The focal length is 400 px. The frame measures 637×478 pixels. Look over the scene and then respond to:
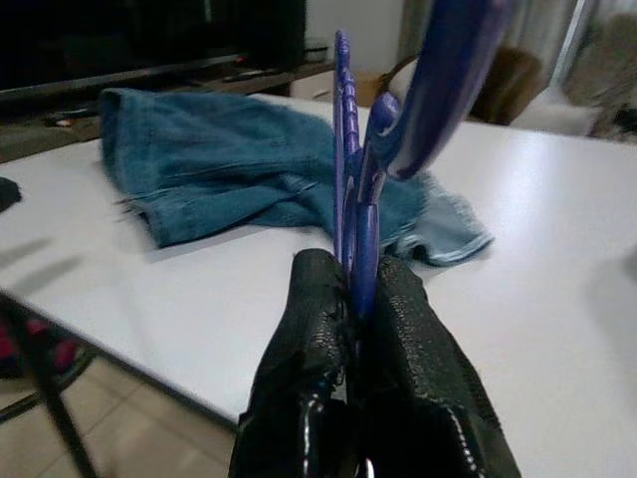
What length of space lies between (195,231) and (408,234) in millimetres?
180

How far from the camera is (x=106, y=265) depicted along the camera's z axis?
0.325m

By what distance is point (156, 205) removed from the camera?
13.57 inches

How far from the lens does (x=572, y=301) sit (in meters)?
0.299

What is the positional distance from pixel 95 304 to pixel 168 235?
0.078 m

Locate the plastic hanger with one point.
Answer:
[350, 189]

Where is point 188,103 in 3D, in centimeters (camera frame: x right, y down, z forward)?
(-16.6, -17.3, 52.3)

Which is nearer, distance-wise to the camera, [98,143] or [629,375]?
[629,375]

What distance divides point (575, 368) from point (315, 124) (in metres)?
0.438

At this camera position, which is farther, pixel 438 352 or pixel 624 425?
pixel 624 425

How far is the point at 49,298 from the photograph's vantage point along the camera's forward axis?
0.951ft

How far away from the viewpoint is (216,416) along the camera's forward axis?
212 mm

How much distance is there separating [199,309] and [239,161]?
19.3cm

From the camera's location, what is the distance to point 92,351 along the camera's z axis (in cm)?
25.8

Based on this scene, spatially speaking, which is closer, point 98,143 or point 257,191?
point 257,191

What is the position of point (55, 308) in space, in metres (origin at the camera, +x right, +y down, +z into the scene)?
(-0.182, 0.050, 0.281)

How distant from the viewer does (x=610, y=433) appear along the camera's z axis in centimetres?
20.7

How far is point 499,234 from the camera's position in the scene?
382mm
